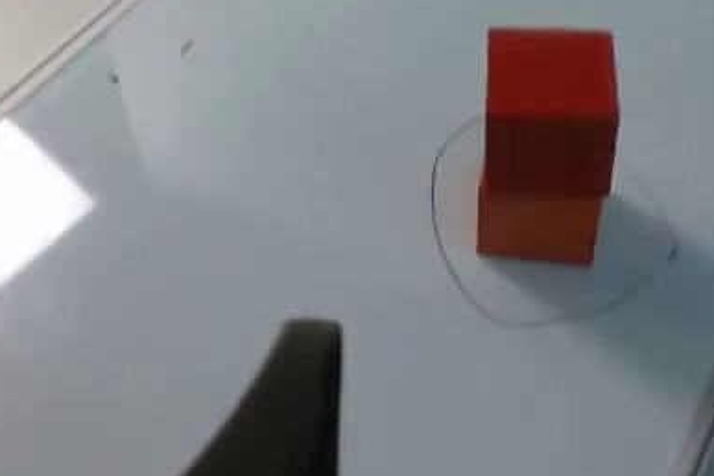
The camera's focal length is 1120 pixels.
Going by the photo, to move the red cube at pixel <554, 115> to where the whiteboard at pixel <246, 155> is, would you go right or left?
Left.
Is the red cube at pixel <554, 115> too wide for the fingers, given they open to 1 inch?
Yes.
